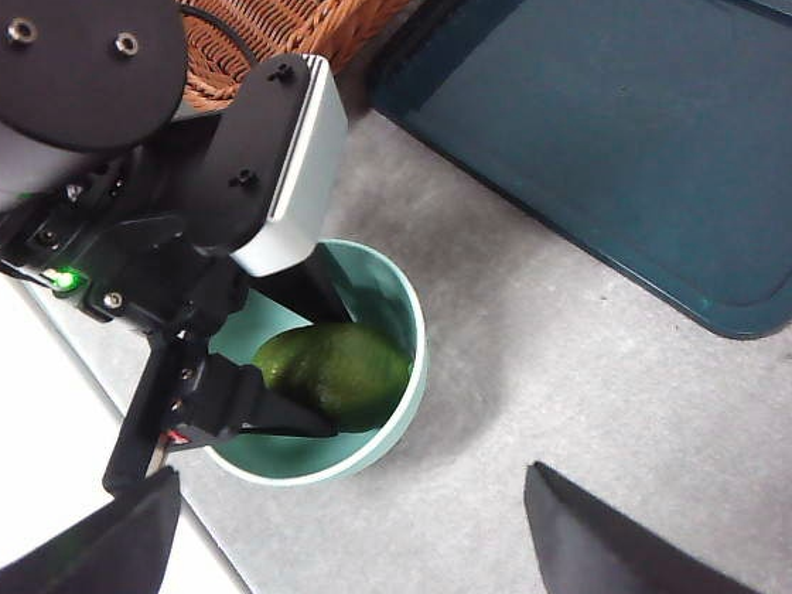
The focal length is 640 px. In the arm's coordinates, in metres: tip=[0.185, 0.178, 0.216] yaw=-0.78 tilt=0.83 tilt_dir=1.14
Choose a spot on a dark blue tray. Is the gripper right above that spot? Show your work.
Dark blue tray: at (624, 136)
Spot straight below the gripper: (501, 551)
Error right in the image ≈ 0.082 m
Error up in the image ≈ 0.205 m
Image right, in the arm's axes = (cos(yaw), sin(yaw)) = (cos(-0.78), sin(-0.78)) = (0.711, -0.703)
Image up, in the arm's axes = (-sin(yaw), cos(yaw)) = (0.703, 0.711)
Move = error right × image right + error up × image up = 0.082 × (0.711, -0.703) + 0.205 × (0.703, 0.711) = (0.202, 0.088) m
Goal = tip + move = (0.185, 0.178) + (0.202, 0.088) = (0.387, 0.266) m
Distance to move = √(0.202² + 0.088²) = 0.220 m
Lined up (within 0.02 m)? 0.220 ≥ 0.02, so no
